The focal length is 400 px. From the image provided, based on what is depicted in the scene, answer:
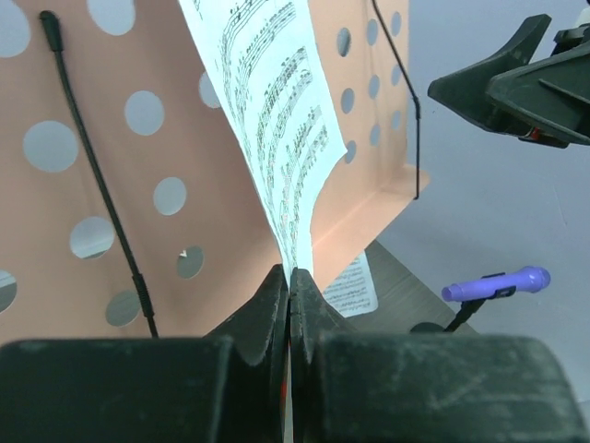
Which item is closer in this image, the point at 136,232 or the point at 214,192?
the point at 136,232

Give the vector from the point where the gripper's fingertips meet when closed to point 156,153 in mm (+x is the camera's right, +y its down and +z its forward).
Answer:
(-64, -51, 41)

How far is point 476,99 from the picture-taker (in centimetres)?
33.9

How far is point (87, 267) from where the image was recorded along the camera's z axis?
6.95 inches

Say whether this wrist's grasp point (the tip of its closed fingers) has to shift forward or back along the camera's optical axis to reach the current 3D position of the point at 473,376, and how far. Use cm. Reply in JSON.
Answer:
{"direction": "back", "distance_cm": 11.7}

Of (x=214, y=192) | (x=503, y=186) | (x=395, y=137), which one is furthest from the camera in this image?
(x=503, y=186)

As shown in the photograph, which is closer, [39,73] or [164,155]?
[39,73]

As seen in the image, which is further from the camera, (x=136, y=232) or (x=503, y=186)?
(x=503, y=186)

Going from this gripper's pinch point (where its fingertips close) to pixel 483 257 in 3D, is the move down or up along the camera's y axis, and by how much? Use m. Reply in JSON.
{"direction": "down", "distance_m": 0.061}

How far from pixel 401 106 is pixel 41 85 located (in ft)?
1.046

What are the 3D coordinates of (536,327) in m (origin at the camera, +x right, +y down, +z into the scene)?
(0.511, 0.223, 0.831)

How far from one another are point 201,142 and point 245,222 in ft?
0.205

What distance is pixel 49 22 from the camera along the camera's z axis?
0.461 feet

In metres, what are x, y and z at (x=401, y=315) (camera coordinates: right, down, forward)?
(0.240, 0.210, 0.892)

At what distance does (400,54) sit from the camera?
365mm

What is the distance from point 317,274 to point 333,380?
26.6cm

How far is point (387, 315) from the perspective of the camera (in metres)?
0.884

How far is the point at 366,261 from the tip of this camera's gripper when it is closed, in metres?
0.812

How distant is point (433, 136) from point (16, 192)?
2.772 feet

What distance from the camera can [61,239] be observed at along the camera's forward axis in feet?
0.542

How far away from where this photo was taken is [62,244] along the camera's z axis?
0.166 meters

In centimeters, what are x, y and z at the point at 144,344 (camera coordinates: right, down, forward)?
(-1.3, 1.1, 3.4)

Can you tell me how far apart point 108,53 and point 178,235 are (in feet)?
0.304

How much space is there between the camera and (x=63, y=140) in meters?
0.156

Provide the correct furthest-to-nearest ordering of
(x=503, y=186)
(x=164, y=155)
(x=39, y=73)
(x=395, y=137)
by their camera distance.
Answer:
(x=503, y=186) > (x=395, y=137) > (x=164, y=155) > (x=39, y=73)

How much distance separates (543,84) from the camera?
0.267m

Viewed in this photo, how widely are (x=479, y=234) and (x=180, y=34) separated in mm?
822
